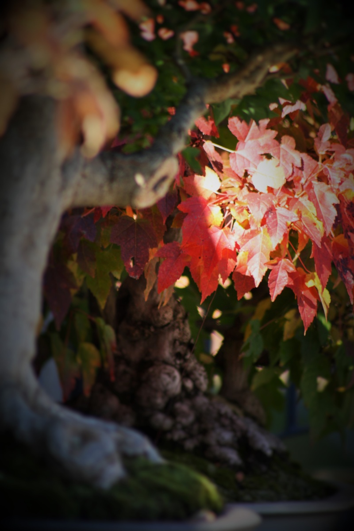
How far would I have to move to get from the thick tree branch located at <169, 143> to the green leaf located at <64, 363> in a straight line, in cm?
21.6
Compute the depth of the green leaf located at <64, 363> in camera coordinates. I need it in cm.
58.8
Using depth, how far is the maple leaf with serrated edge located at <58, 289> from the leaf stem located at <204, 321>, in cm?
12.6
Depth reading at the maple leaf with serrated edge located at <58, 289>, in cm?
52.0
